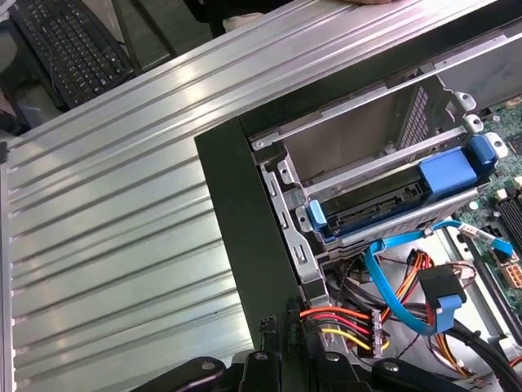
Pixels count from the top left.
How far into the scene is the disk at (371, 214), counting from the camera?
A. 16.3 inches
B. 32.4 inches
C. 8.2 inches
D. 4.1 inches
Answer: C. 8.2 inches
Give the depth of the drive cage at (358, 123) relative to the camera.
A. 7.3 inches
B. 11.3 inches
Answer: B. 11.3 inches
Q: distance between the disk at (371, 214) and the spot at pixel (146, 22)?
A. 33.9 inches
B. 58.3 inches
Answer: B. 58.3 inches
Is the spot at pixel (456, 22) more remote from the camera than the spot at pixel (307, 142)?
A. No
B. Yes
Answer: A. No
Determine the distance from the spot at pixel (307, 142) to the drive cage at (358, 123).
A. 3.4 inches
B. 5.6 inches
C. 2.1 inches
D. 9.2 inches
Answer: C. 2.1 inches
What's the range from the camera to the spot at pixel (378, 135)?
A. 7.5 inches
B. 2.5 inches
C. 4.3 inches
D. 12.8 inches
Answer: D. 12.8 inches
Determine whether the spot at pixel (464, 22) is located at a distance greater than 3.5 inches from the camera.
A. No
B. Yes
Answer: B. Yes
